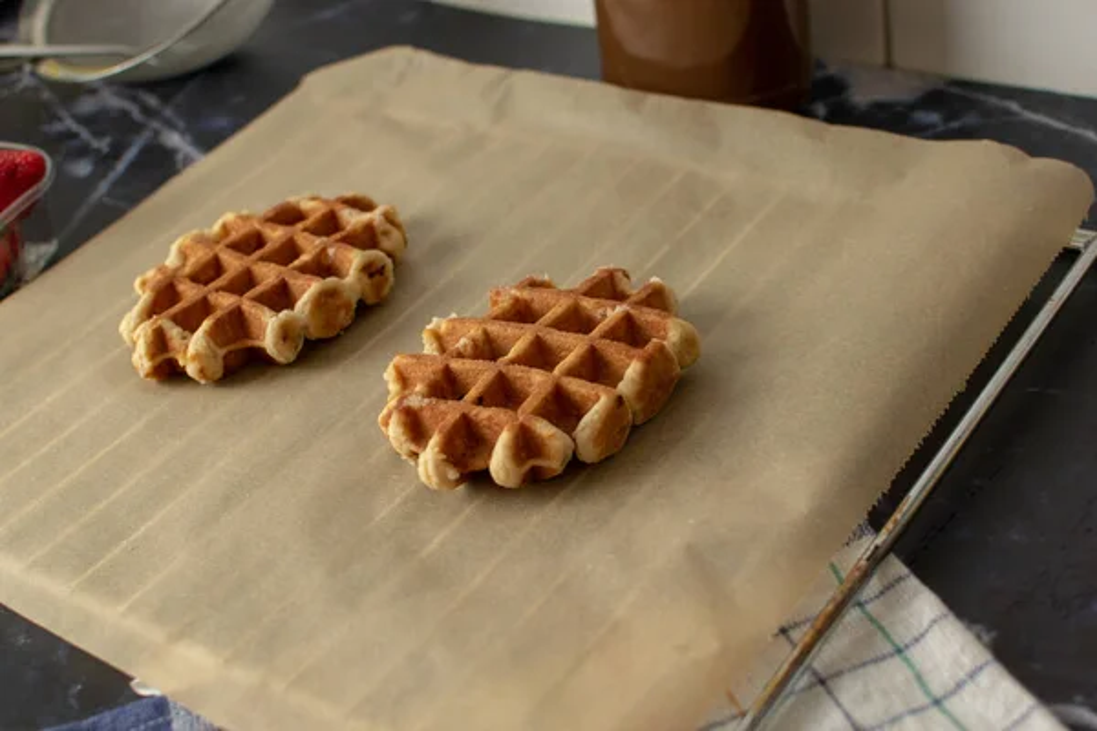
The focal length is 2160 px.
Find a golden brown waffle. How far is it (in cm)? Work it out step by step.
Location: (536, 379)
Endpoints: (386, 434), (686, 324)
Apparent size = sqrt((686 - 386)**2 + (434 - 324)**2) = 320 px
Real size ~ 10.3 cm
Depth = focal length * real size / apparent size = 2160 * 10.3 / 320 = 69.5 cm
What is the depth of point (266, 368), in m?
0.760
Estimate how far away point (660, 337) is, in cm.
70.6
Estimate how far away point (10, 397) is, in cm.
76.7
